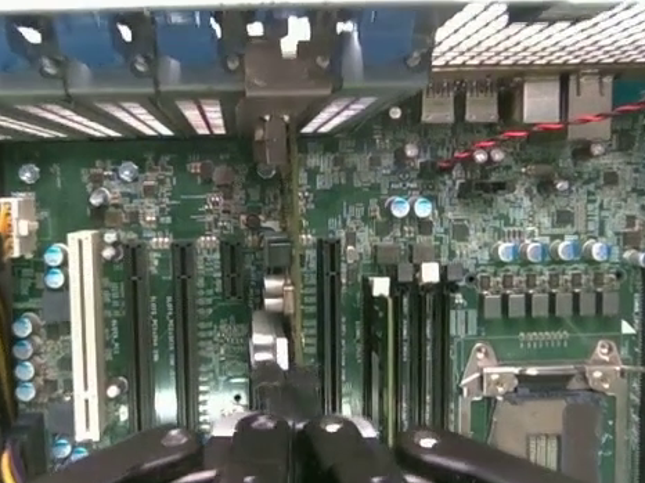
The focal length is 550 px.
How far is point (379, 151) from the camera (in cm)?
23.1
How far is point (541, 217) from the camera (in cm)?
23.4
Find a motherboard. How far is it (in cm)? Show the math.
Pixel: (458, 294)
Edge pixels: (12, 270), (641, 302)
Apparent size = sqrt((641 - 12)^2 + (302 - 270)^2) = 630 px
Actual size: about 27.2 cm
Distance = focal length * actual size / apparent size = 550 * 27.2 / 630 = 23.7 cm
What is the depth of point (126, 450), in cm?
9.7
